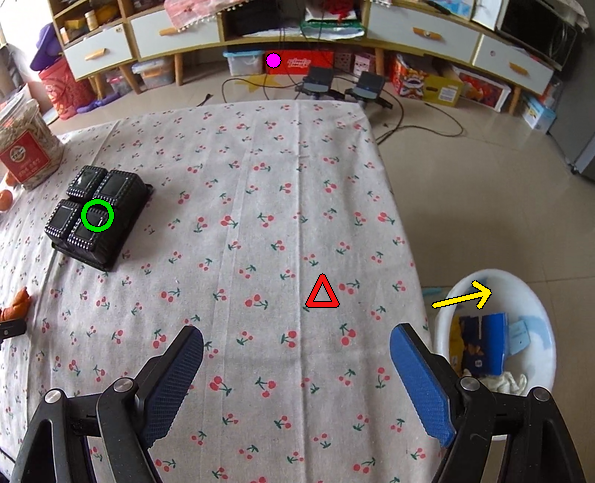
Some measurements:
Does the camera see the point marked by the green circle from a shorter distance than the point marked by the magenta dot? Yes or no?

Yes.

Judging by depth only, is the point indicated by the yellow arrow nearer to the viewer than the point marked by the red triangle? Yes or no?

No.

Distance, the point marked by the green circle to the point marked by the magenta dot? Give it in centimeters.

~104.5cm.

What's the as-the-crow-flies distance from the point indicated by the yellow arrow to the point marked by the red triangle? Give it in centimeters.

~22.1cm.

